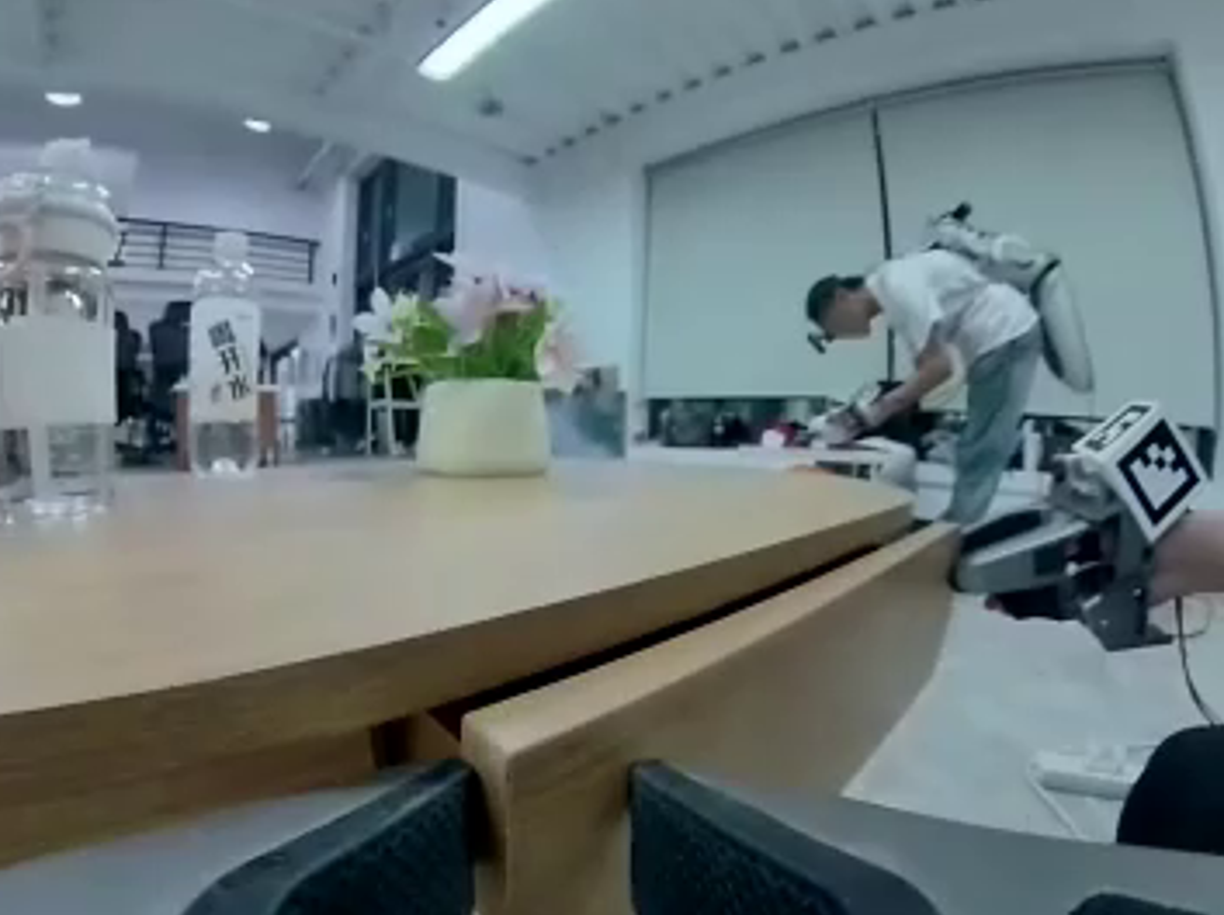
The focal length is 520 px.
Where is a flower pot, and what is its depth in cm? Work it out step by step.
Location: (480, 428)
Endpoints: (421, 428), (546, 428)
Size in pixels = 546 − 421 = 125 px
Actual size ≈ 9.9 cm
Distance from the camera = focal length × actual size ÷ size in pixels = 520 × 9.9 ÷ 125 = 41.2 cm
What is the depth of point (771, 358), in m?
3.182
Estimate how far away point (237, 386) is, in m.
0.407
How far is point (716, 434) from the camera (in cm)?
351.2
